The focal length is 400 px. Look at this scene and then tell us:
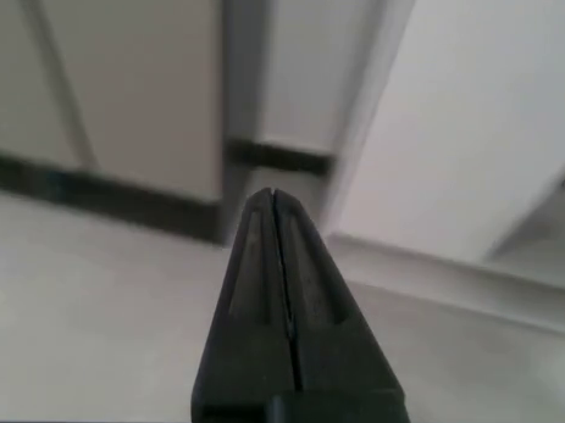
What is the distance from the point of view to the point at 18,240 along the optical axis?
70.8 centimetres

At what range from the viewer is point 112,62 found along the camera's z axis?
17.97 inches

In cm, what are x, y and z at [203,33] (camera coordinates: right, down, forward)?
(-8.4, -18.7, 41.5)

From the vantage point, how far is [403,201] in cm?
56.5

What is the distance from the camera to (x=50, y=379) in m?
0.569

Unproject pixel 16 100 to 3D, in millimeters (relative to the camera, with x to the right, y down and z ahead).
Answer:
(-374, -157, 525)

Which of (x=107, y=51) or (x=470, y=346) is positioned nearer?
(x=107, y=51)

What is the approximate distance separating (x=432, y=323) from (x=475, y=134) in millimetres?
376

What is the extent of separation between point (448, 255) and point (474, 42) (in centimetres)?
33.8

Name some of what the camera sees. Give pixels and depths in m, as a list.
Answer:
- floor (34,337): 0.604 m

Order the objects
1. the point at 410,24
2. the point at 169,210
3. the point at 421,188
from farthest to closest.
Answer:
the point at 169,210, the point at 421,188, the point at 410,24

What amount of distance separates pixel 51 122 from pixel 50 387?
398 millimetres

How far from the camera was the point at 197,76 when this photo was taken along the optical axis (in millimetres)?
458

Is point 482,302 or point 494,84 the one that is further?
point 482,302

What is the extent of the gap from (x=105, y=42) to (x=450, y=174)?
1.446ft

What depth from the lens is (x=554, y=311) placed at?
2.385 ft

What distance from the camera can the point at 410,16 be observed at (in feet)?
1.264

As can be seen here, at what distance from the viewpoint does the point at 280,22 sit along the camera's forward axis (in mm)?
664
